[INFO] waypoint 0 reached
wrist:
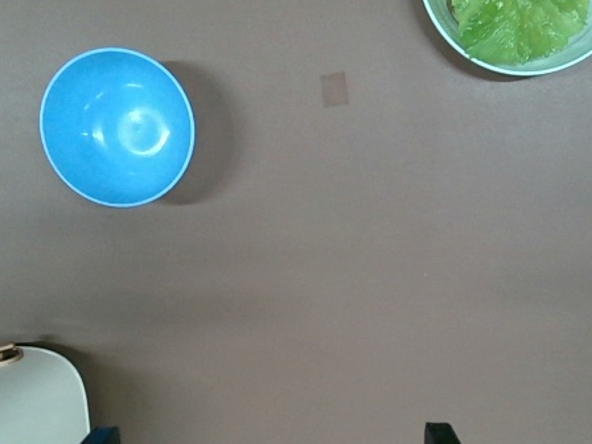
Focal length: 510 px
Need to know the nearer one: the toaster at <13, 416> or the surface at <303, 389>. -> the toaster at <13, 416>
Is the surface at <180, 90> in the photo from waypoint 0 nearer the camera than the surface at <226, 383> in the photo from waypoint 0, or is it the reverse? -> the surface at <180, 90> in the photo from waypoint 0
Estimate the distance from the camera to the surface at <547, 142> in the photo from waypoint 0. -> 481 millimeters
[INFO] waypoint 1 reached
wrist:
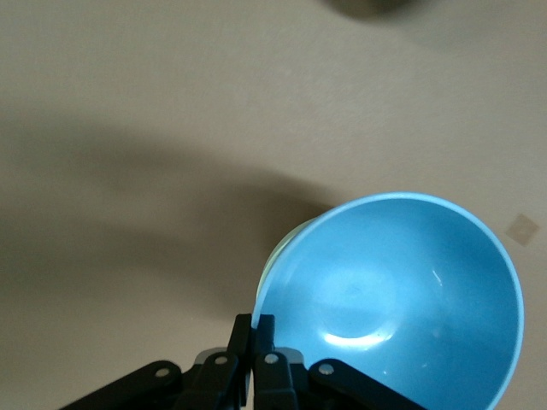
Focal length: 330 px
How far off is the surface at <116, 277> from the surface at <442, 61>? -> 319 millimeters
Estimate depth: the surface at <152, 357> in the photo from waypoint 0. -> 534 millimeters
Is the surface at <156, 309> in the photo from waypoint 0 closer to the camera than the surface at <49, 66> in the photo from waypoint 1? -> no
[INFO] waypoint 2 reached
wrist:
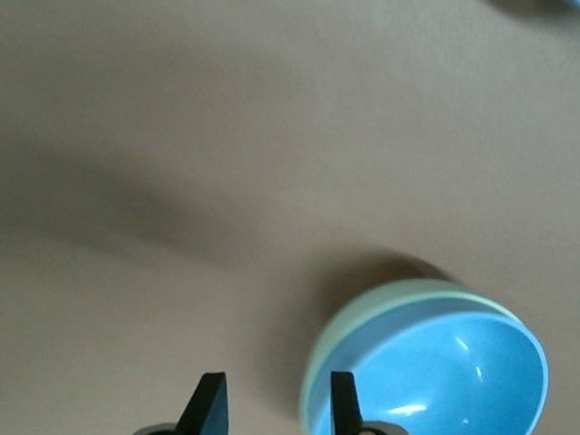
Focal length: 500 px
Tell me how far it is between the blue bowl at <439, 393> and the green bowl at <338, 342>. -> 102 millimeters
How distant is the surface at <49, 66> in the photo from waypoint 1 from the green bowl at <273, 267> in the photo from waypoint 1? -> 216 millimeters
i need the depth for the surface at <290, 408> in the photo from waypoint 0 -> 536 millimeters
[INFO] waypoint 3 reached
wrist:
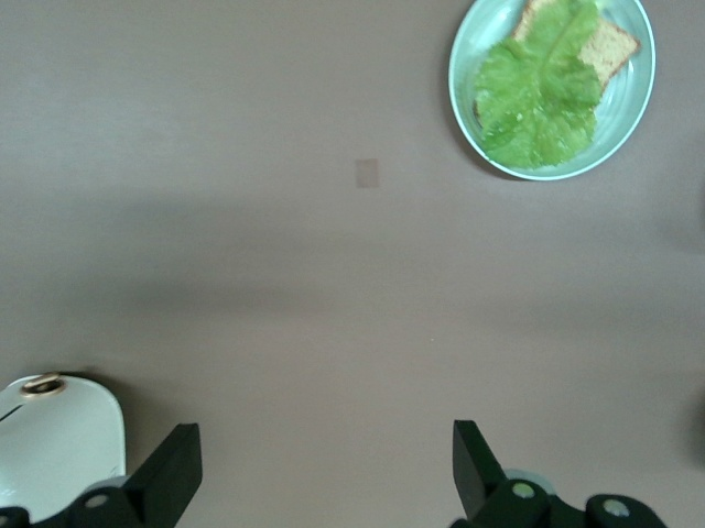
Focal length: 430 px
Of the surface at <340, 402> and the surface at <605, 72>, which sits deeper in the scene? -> the surface at <340, 402>
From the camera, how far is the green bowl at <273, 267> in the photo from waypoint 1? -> 146 millimeters
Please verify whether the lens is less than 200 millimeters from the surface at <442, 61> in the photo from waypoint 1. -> no
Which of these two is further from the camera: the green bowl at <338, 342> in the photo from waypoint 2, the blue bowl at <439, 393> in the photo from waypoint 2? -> the blue bowl
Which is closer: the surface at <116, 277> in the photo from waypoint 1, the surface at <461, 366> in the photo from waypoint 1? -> the surface at <461, 366> in the photo from waypoint 1
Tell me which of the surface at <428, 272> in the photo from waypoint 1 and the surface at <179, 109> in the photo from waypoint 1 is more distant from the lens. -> the surface at <179, 109> in the photo from waypoint 1
